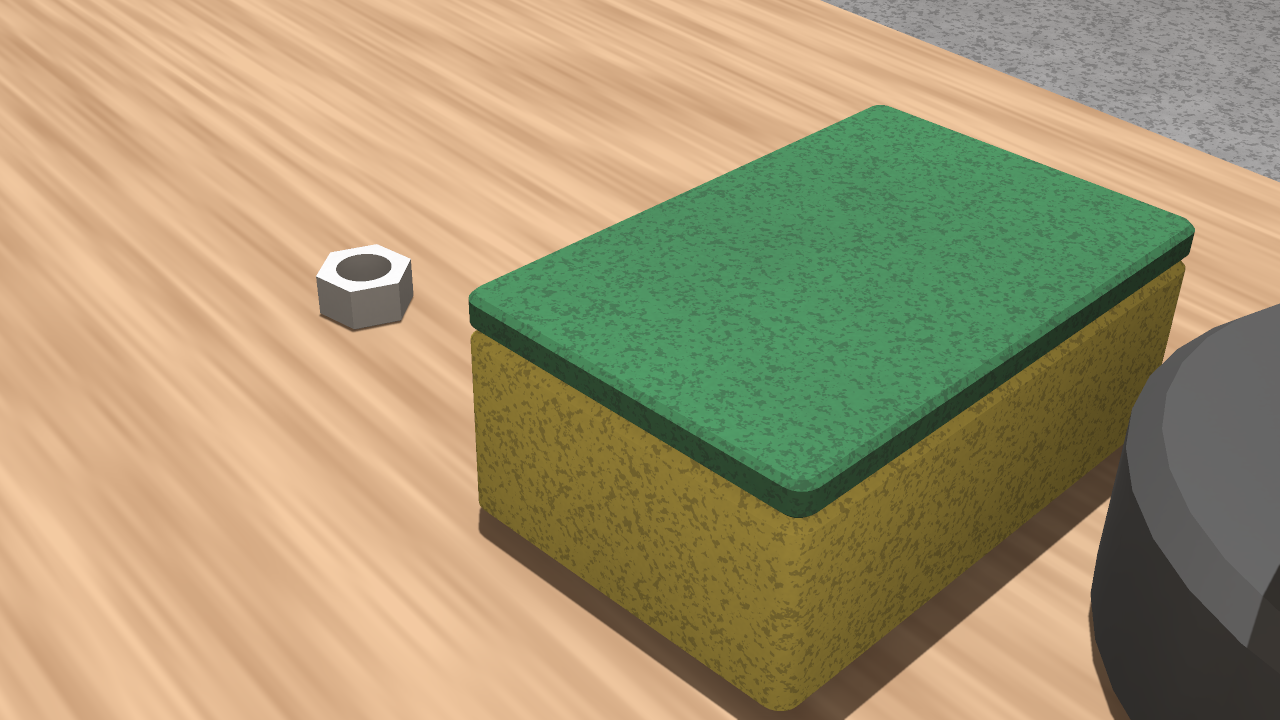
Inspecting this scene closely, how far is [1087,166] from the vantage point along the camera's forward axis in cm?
35.4

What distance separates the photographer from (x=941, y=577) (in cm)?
22.6

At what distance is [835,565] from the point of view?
199mm

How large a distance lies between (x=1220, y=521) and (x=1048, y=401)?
4.2cm

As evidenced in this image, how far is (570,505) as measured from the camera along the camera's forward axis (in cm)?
22.3

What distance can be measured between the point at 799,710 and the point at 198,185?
0.640ft

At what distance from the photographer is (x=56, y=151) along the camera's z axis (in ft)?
1.149

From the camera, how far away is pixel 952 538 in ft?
0.733

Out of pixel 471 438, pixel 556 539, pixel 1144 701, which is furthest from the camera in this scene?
pixel 471 438

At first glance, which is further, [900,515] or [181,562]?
[181,562]

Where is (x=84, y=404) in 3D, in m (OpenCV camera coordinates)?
(-0.097, 0.008, 0.267)

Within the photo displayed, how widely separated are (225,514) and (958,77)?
235 millimetres

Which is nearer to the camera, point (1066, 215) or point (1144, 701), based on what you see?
point (1144, 701)

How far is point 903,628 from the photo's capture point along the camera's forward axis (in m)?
0.224

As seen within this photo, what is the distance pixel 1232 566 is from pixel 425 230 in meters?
0.188

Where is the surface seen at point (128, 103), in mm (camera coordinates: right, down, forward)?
(-125, -63, 373)

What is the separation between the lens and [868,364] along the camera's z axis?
20.8 centimetres
